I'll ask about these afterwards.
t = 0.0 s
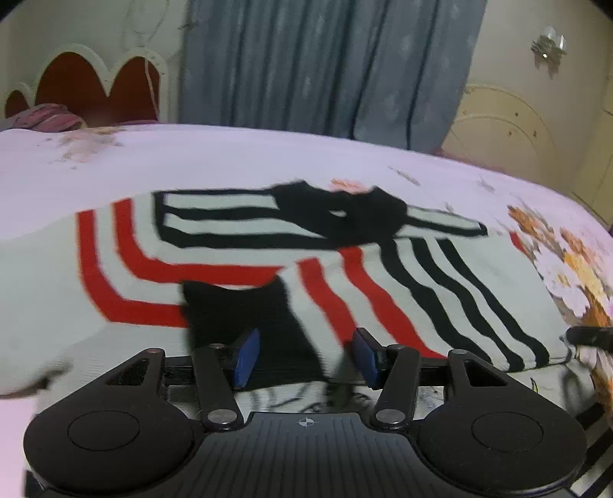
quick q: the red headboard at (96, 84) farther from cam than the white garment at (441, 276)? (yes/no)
Yes.
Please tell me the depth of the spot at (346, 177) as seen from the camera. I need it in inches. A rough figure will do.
14 inches or so.
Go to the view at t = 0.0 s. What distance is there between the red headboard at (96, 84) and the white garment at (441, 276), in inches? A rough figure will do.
approx 72 inches
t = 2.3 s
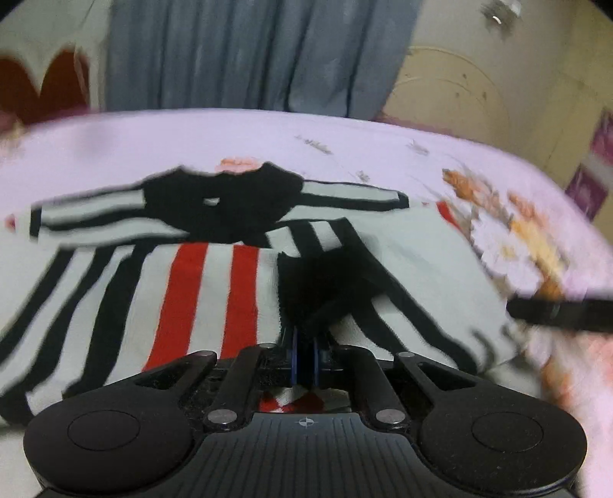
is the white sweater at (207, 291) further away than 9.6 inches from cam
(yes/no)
No.
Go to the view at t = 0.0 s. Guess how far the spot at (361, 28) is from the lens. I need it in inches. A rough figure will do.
Approximately 42 inches.
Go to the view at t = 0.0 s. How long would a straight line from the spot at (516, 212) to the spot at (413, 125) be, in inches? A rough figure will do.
I get 46 inches.
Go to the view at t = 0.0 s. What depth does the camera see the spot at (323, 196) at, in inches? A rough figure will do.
Approximately 12 inches.
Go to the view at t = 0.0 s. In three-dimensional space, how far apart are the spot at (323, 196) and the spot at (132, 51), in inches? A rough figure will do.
62 inches or so.
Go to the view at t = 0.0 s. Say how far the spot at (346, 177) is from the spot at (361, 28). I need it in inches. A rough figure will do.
50 inches
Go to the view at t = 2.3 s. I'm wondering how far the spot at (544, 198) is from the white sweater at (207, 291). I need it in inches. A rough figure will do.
About 29 inches, straight-line.
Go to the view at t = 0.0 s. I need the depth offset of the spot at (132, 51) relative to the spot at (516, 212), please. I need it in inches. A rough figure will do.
It's 22 inches farther away.
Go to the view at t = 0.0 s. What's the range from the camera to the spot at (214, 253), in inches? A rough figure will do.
Depth: 8 inches.
